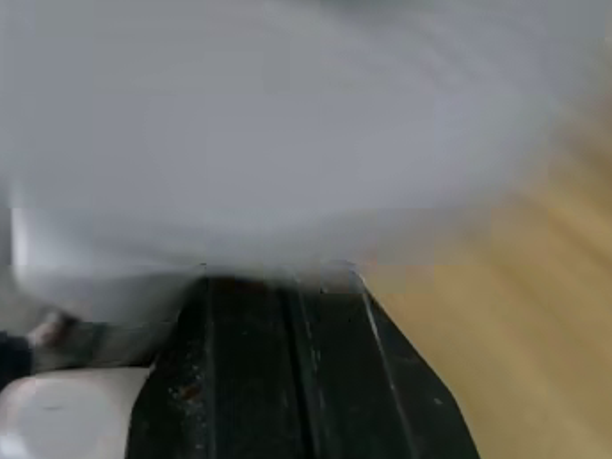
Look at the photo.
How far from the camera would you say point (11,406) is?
The depth is 0.080 metres.
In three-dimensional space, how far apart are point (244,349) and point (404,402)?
Just about 0.015 metres.
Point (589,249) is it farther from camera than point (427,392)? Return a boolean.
True
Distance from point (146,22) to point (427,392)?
Best guess: 0.044 metres.
